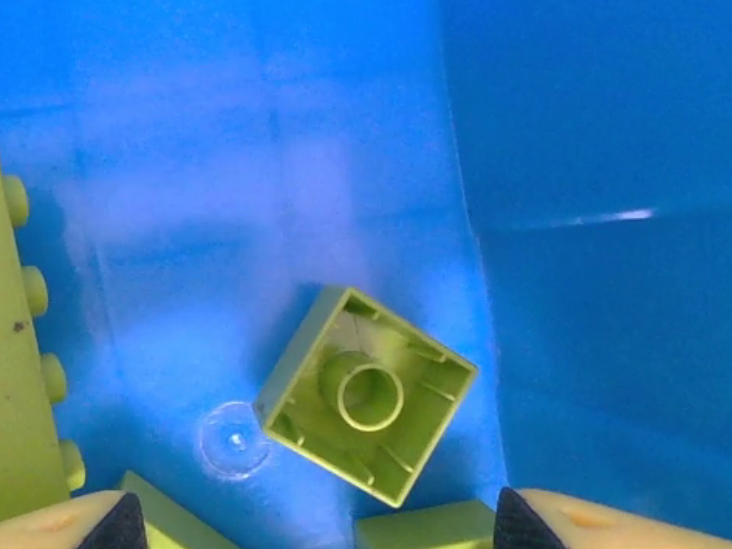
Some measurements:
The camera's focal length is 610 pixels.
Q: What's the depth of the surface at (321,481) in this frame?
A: 5.4 inches.
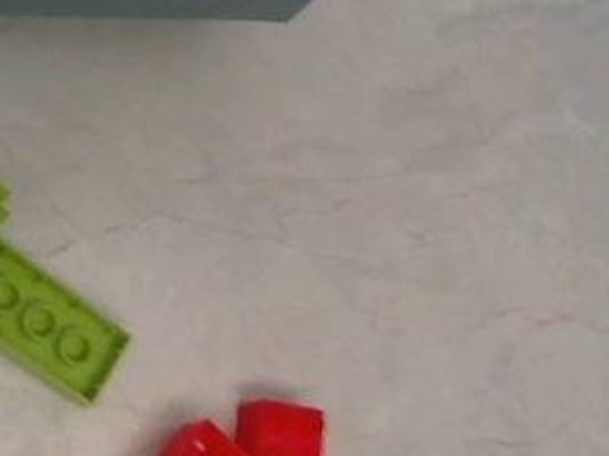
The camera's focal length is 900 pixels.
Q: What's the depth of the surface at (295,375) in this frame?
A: 15.1 inches.
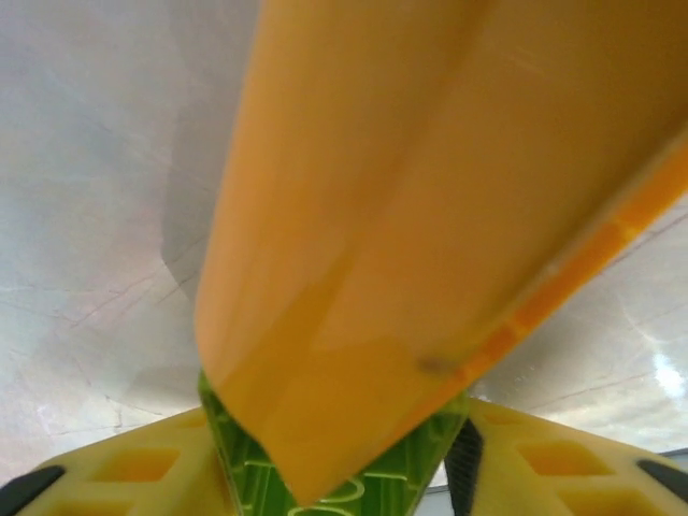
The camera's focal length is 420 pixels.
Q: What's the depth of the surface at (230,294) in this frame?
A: 2.4 inches.
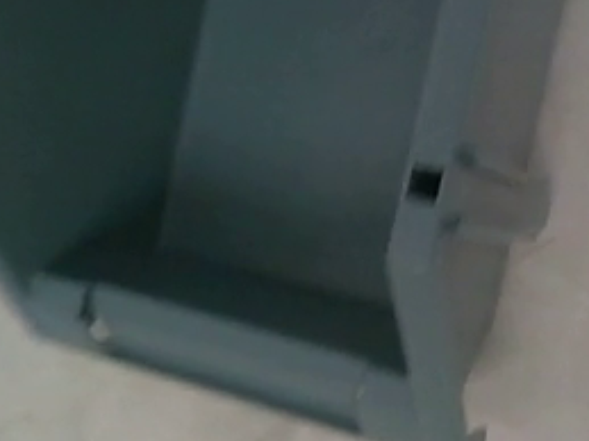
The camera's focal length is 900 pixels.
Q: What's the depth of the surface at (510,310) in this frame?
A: 11.3 inches.
